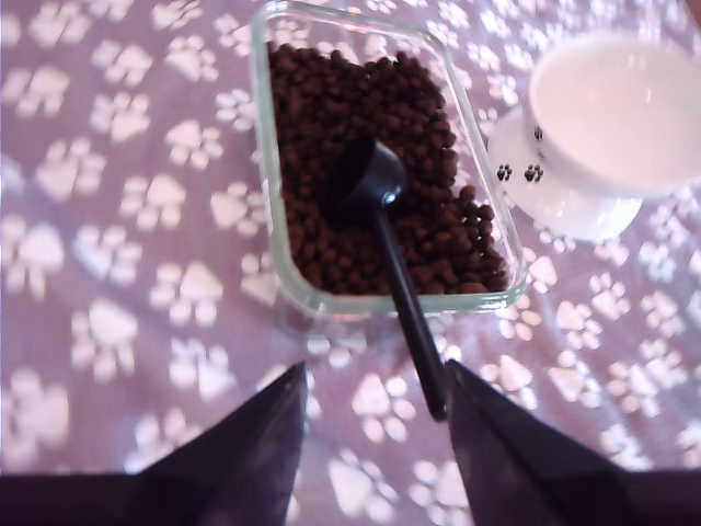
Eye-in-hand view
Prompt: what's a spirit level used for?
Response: it's used to check whether a surface is perfectly horizontal or vertical.

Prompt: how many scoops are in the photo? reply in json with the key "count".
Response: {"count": 1}

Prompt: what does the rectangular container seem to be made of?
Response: it looks like it's made of clear glass.

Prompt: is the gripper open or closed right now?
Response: the gripper is open, with a gap between its two fingers.

Prompt: How long would a straight line from the black spoon @ x=377, y=214 to the spot at pixel x=666, y=72 be? Report lengths in metres. Just the number.
Response: 0.250

